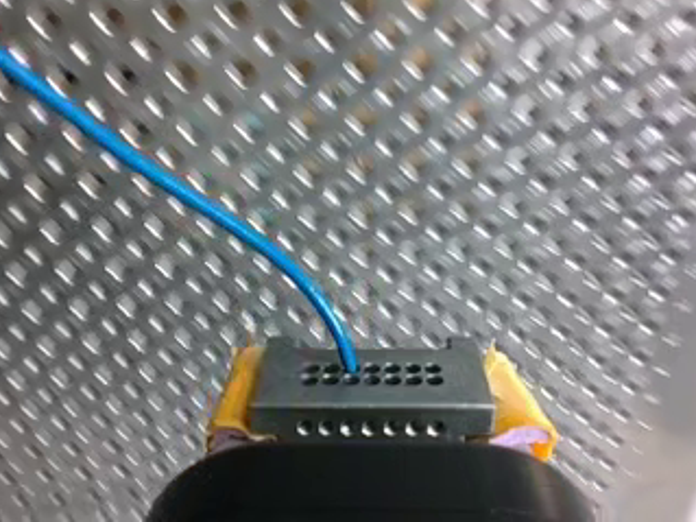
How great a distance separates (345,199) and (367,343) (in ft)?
0.25

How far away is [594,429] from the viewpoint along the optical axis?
13.69 inches

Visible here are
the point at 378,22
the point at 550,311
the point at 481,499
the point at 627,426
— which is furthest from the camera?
the point at 627,426

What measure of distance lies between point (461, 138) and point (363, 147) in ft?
0.12

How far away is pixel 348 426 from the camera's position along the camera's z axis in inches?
4.64

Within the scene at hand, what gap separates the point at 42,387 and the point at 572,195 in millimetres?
256

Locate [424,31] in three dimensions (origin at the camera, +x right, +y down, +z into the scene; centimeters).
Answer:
(2.6, -7.7, 22.4)

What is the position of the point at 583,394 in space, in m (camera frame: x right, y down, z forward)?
(0.119, 0.067, 0.330)

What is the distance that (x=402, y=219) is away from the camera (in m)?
0.27

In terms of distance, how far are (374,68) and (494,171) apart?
0.204 feet

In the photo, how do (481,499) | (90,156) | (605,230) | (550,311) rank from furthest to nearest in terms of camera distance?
1. (550,311)
2. (605,230)
3. (90,156)
4. (481,499)

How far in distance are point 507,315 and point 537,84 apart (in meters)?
0.11

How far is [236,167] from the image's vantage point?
0.25 m

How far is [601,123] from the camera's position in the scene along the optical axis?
0.24 m

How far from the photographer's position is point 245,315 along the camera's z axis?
0.963 feet

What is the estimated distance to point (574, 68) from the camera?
9.13 inches

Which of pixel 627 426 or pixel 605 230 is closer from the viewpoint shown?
pixel 605 230

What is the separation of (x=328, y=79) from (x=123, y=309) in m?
0.14

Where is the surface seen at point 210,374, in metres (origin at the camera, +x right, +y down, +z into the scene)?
(-0.066, 0.054, 0.315)

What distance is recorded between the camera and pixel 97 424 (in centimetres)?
33.3

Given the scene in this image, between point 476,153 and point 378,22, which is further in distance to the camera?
point 476,153

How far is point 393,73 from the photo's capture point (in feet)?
0.76

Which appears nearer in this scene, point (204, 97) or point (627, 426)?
point (204, 97)
